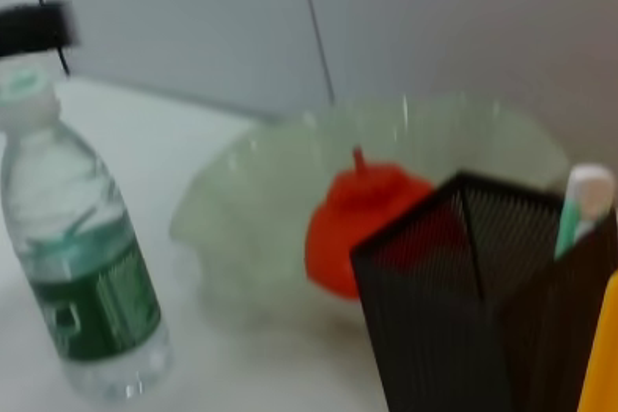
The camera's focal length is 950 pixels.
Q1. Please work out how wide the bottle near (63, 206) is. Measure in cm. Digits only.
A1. 5.8

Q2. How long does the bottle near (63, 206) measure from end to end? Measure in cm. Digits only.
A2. 18.2

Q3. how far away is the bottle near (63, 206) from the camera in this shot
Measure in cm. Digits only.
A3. 46.2

